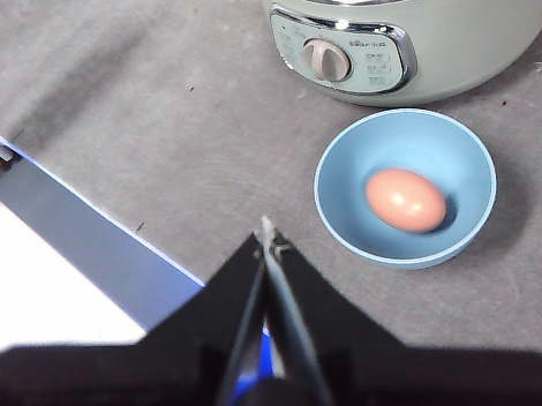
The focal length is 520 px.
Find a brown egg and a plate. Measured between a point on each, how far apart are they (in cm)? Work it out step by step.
Brown egg: at (407, 198), depth ~ 36.6 cm
Plate: at (351, 158), depth ~ 40.1 cm
Gap in the image plane ~ 4.4 cm
Depth gap = 40.1 - 36.6 = 3.5 cm
Distance = sqrt(gap in the image plane**2 + depth gap**2) = sqrt(4.4**2 + 3.5**2) = 5.6 cm
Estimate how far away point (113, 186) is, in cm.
50.5
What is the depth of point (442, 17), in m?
0.35
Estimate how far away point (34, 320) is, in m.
0.47
